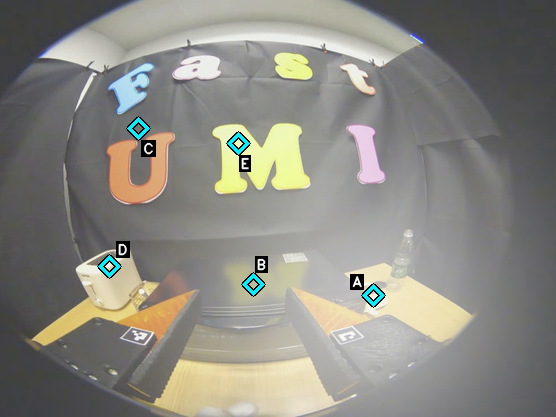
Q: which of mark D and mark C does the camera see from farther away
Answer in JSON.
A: {"value": "mark C"}
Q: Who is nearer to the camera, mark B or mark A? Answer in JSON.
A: {"value": "mark B"}
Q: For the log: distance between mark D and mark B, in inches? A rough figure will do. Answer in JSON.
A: {"value_in": 14}
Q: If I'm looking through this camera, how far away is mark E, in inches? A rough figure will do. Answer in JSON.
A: {"value_in": 22}
